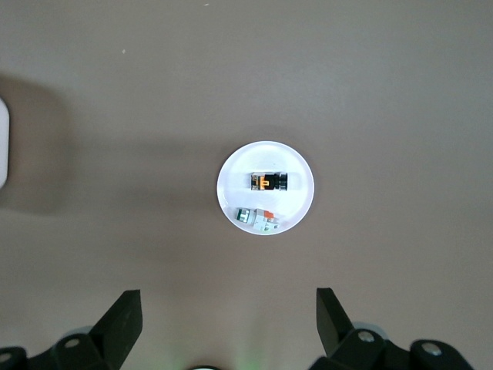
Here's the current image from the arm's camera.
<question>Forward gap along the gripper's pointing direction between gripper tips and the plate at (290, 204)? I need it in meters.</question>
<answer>0.43 meters more.</answer>
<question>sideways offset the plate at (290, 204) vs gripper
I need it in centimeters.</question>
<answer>My estimate is 10 centimeters right.</answer>
